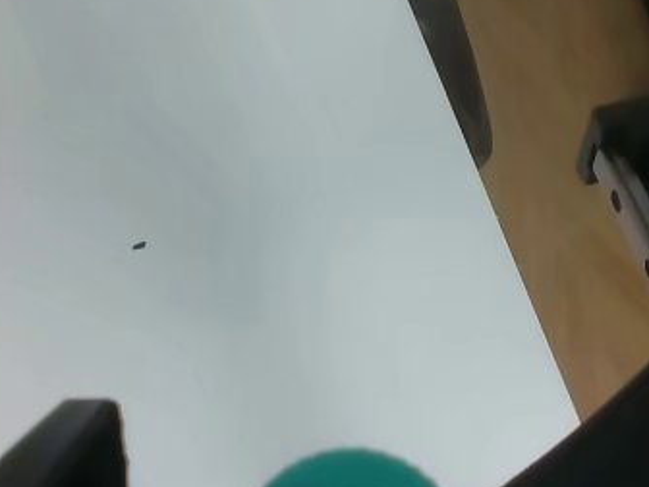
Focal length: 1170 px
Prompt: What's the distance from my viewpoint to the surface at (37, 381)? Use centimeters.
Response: 45.6 centimeters or so.

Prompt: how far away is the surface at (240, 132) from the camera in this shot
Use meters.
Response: About 0.586 meters.

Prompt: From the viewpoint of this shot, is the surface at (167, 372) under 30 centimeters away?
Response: nope

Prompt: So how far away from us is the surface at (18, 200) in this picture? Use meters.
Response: Its depth is about 0.471 meters.

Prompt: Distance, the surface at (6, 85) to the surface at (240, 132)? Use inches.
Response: Approximately 5.3 inches.

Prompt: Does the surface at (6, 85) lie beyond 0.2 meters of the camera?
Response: yep

